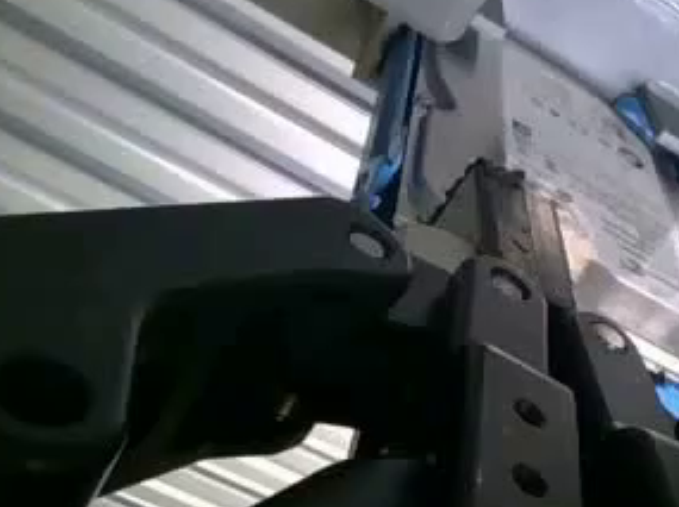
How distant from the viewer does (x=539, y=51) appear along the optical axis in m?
0.326

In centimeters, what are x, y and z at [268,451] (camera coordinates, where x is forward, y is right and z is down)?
(11.2, -0.8, 2.3)

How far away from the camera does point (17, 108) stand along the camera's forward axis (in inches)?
14.28

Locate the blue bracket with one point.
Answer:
(391,151)

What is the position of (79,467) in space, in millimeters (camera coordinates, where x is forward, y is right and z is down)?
(73, -19, 16)

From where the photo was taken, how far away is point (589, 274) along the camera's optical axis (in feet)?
0.742

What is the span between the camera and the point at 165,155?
36.7 centimetres

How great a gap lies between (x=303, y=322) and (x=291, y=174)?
264 mm

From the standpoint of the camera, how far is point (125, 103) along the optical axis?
357 mm

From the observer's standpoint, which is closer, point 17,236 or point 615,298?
point 17,236

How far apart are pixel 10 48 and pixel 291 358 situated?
0.913ft

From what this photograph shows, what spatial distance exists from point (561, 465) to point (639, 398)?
1.14 inches

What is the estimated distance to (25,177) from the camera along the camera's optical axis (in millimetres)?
379

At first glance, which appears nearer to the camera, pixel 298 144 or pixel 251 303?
pixel 251 303

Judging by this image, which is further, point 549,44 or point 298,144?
point 298,144

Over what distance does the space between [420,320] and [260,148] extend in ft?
0.839

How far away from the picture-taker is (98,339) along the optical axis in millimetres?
83

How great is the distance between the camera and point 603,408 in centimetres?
10.7
